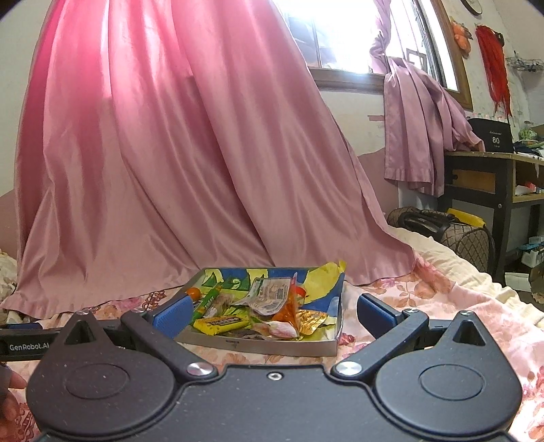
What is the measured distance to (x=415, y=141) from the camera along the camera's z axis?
0.733 meters

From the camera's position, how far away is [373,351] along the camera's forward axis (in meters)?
0.063

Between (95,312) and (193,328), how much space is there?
0.311 m

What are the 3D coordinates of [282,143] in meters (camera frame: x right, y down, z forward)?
(0.020, -0.248, 0.663)

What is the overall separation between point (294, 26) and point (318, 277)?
87.5 centimetres

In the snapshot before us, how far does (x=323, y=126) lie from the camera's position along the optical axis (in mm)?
620

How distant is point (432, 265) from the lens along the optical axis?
1.541 feet

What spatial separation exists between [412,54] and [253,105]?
822mm

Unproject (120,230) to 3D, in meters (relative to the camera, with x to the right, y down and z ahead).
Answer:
(-0.476, -0.014, 0.681)

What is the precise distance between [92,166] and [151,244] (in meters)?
0.318

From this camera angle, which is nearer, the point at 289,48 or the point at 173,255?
the point at 289,48

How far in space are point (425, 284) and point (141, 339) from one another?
0.545 meters

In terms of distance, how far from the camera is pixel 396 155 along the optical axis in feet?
2.668

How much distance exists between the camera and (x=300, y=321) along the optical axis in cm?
40.8

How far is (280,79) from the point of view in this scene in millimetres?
619

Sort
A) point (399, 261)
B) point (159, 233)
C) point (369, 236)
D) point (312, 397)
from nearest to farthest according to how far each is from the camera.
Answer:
point (312, 397)
point (399, 261)
point (369, 236)
point (159, 233)

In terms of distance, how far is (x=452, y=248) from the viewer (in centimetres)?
53.1

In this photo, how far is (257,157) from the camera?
64.1 centimetres

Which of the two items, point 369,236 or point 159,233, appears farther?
point 159,233

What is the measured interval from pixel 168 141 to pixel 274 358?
606 mm

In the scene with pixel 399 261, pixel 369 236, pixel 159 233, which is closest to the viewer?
pixel 399 261

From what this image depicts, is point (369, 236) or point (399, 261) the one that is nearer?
point (399, 261)

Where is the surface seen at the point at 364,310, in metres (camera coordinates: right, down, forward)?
(0.044, 0.037, 0.116)
